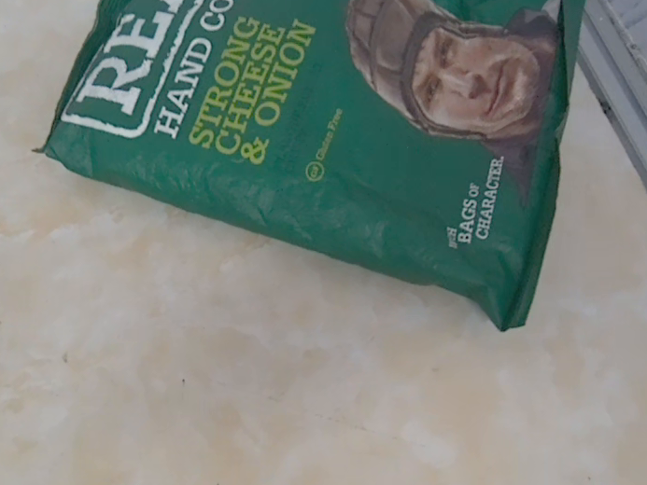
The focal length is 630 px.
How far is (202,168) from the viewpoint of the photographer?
292 millimetres

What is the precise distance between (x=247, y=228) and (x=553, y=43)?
0.570 feet

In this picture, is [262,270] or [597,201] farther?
[597,201]

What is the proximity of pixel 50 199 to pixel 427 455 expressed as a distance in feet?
0.719

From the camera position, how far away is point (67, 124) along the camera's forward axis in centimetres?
30.3

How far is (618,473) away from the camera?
27.4cm

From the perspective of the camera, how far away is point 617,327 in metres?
0.303

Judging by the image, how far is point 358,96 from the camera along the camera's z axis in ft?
1.039

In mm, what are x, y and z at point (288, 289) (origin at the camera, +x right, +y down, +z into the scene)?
(-18, 23, 301)

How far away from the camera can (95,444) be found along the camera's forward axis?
10.42 inches

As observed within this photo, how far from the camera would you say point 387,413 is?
0.279 metres

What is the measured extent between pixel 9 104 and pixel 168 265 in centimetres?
13.0

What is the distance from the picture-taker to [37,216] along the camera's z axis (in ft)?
1.020

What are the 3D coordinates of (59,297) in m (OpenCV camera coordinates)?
(-0.130, 0.026, 0.293)

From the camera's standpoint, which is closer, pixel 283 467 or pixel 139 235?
pixel 283 467

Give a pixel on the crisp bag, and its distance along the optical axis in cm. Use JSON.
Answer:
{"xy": [329, 96], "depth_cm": 31.4}

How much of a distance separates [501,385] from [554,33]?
0.168 meters

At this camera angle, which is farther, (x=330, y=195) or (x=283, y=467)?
(x=330, y=195)
